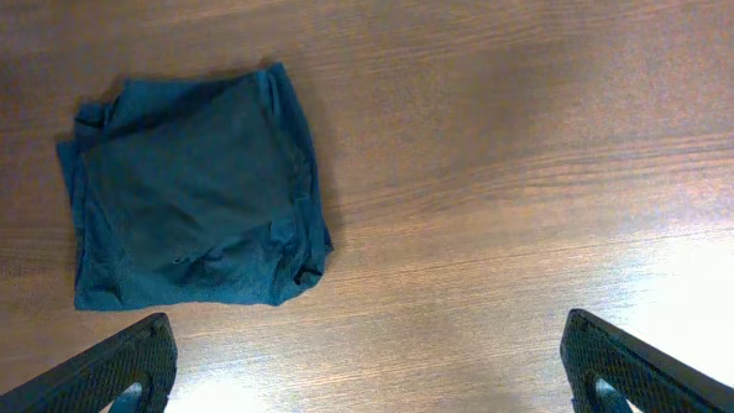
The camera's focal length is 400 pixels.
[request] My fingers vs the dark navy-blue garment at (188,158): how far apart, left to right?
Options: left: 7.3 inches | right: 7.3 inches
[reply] left: 7.3 inches
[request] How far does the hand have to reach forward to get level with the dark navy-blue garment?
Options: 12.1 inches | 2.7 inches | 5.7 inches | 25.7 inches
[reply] 12.1 inches
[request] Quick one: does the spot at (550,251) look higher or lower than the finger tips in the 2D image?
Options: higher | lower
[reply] higher
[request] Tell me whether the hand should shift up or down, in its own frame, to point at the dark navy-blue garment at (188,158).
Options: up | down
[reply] down
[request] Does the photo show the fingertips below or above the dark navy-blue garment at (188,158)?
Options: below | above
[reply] below
